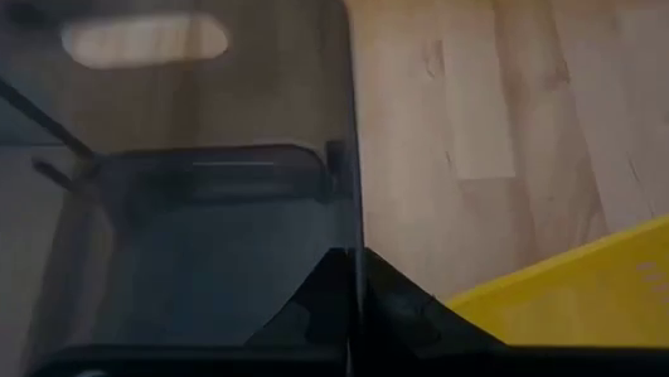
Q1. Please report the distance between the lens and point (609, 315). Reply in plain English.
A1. Judging by eye, point (609, 315) is 25.1 centimetres from the camera.

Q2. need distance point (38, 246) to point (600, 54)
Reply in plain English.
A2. Going straight from point (38, 246) to point (600, 54) covers 44.7 centimetres.

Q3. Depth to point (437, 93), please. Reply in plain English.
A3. Seen from the camera, point (437, 93) lies at a depth of 32.8 centimetres.

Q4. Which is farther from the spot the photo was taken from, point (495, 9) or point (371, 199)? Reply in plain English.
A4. Comparing point (495, 9) with point (371, 199), the object at greater depth is point (495, 9).

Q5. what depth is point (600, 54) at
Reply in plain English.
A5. The z-distance from the camera to point (600, 54) is 32.5 centimetres.

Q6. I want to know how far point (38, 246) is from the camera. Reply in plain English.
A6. In camera coordinates, point (38, 246) has a depth of 28.4 centimetres.

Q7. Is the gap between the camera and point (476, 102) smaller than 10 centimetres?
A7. no

